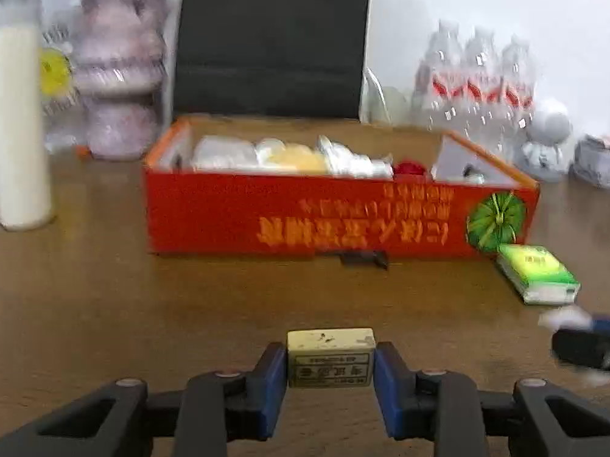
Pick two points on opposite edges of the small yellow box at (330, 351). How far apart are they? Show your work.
Actual span ~ 1.9 cm
Edge pixels: (330, 329), (332, 388)
Span in the image = sqrt((332 - 330)**2 + (388 - 329)**2) = 59 px
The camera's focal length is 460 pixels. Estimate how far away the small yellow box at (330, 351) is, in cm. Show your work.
Depth = focal length * actual span / span in the image = 460 * 1.9 / 59 = 14.8 cm
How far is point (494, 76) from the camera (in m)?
0.647
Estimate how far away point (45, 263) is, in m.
0.312
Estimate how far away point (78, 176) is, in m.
0.503
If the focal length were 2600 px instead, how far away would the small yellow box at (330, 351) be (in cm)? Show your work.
Depth = focal length * actual span / span in the image = 2600 * 1.9 / 59 = 83.7 cm
